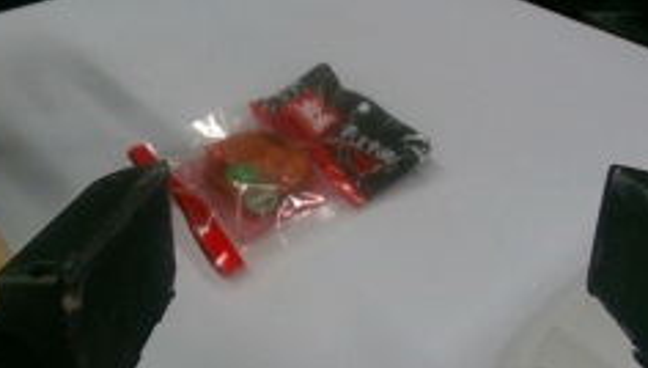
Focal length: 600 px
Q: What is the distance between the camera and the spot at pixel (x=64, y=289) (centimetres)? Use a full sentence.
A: The camera sees the spot at pixel (x=64, y=289) at a depth of 6.4 cm.
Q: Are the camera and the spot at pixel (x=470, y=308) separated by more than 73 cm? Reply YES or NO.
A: NO
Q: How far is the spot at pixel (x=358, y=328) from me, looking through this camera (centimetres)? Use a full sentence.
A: Relative to the camera, the spot at pixel (x=358, y=328) sits at a depth of 29.2 cm.
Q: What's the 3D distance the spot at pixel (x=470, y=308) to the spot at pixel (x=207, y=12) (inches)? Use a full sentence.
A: The Euclidean distance from the spot at pixel (x=470, y=308) to the spot at pixel (x=207, y=12) measures 15.0 in.
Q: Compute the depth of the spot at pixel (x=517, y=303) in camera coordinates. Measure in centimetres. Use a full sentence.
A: From the lens, the spot at pixel (x=517, y=303) is about 30.5 cm away.
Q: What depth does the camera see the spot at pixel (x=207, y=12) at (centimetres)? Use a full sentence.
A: Along the camera's viewing axis, the spot at pixel (x=207, y=12) is 55.0 cm out.
